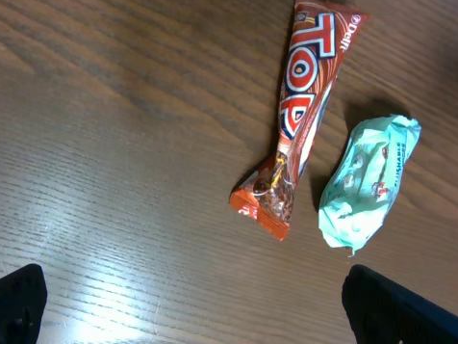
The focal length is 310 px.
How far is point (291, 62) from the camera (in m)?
0.223
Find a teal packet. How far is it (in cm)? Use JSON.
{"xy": [359, 196], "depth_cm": 24.3}
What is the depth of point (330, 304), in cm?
30.0
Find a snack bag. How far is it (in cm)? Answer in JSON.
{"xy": [327, 24], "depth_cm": 21.4}
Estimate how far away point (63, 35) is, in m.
0.212
